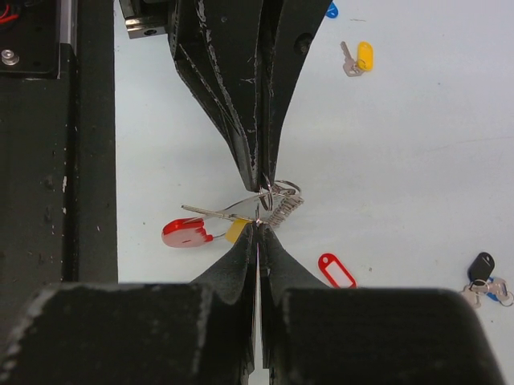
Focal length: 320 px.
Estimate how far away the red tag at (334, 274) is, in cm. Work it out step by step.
Real size ≈ 2.1 cm
Opposite edges: (328, 279), (344, 267)
Size in pixels = √((344 − 328)² + (279 − 267)²) = 20 px
Distance from the camera = focal length × real size ÷ size in pixels = 320 × 2.1 ÷ 20 = 33.6 cm
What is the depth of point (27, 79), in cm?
29.7
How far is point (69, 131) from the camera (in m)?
0.30
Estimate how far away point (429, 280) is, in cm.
34.7
